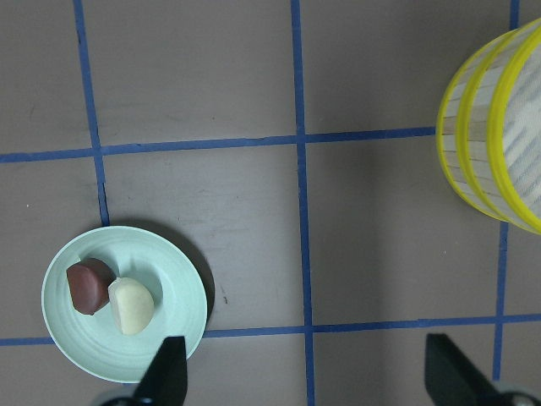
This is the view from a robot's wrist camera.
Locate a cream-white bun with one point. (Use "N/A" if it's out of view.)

(133,304)

